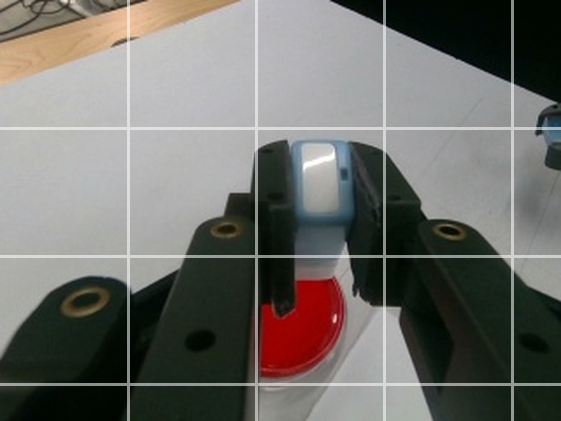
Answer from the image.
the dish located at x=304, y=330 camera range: 190 millimetres
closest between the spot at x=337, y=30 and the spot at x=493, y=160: The spot at x=493, y=160
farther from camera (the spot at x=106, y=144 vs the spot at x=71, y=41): The spot at x=71, y=41
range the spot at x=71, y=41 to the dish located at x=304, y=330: 379 millimetres
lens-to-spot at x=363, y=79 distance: 384 millimetres
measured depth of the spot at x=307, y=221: 100 millimetres
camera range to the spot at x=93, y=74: 326 millimetres
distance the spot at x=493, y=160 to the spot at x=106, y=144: 314 millimetres
